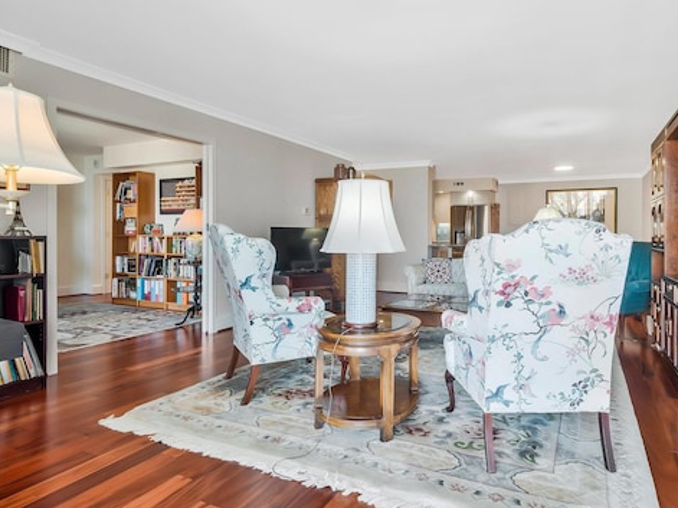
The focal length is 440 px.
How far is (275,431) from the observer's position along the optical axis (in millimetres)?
2388

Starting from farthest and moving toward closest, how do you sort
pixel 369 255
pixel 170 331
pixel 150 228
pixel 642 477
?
pixel 150 228
pixel 170 331
pixel 369 255
pixel 642 477

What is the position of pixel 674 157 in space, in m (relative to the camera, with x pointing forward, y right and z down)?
(3.25, 2.71, -0.78)

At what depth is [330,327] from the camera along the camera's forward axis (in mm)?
2431

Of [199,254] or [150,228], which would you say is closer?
[199,254]

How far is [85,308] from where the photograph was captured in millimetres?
6474

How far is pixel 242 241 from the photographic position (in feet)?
8.72

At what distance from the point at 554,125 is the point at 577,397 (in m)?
3.92

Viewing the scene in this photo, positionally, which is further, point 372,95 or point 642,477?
point 372,95

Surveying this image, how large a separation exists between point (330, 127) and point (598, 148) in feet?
13.1

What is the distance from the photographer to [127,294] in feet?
23.0

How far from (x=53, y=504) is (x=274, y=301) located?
1.34 meters

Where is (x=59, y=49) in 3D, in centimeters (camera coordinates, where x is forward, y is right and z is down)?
(328, -195, -145)

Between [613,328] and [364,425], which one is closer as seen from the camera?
[613,328]

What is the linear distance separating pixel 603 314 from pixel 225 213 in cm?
396

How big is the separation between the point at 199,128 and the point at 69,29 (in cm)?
164

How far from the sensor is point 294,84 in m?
3.80

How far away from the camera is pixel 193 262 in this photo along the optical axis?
602 centimetres

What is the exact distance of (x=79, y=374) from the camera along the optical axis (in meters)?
3.49

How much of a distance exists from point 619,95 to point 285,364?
3.76 metres

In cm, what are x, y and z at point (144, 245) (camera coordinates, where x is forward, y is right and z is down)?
(704, -291, -15)

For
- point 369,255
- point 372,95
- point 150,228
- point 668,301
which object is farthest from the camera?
point 150,228

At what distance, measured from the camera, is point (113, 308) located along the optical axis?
6512 mm
